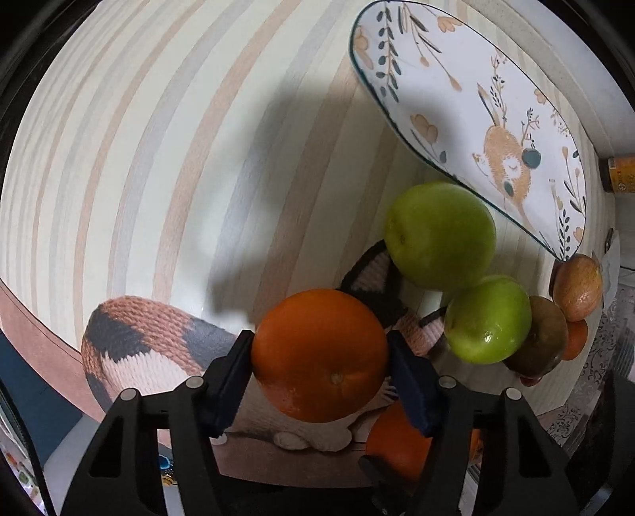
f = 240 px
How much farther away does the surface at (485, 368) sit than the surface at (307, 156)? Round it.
0.04 m
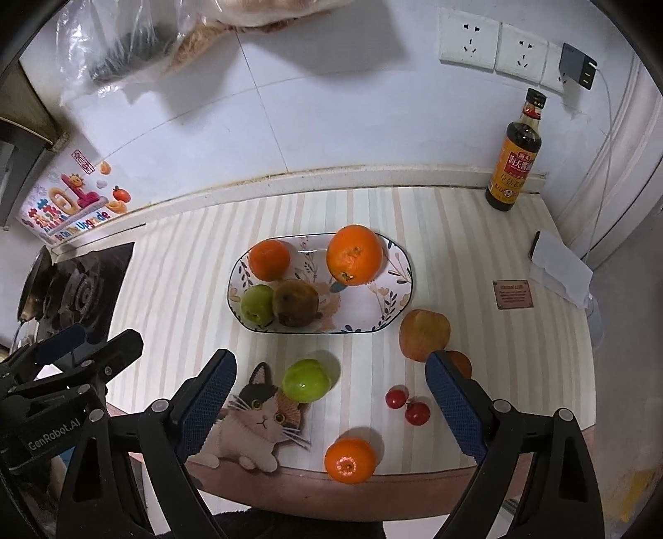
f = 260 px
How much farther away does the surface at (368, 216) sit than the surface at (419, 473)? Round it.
0.18 m
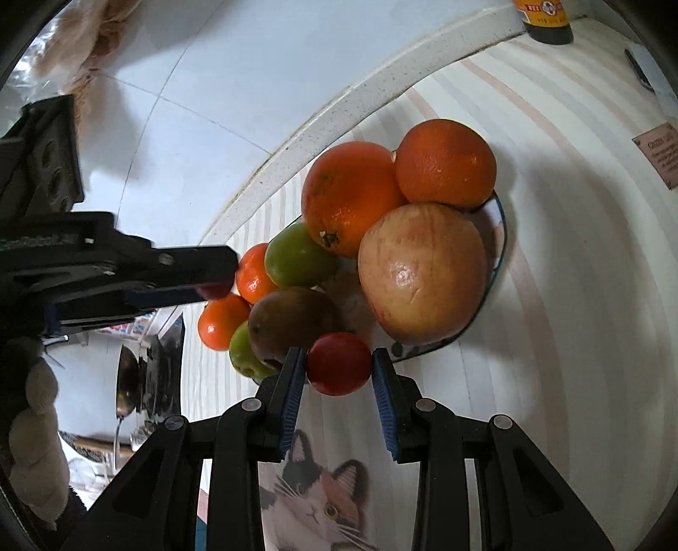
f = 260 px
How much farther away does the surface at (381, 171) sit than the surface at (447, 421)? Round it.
0.07 m
